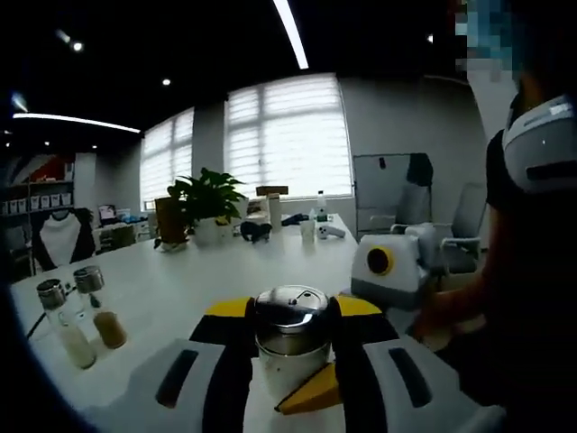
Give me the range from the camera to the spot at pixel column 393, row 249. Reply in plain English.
5.6 inches, roughly.
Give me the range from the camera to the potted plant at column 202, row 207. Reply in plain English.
31.8 inches, roughly.
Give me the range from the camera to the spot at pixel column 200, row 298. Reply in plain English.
13.6 inches, roughly.
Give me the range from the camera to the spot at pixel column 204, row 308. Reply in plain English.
11.9 inches, roughly.
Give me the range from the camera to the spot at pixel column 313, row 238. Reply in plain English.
32.2 inches, roughly.
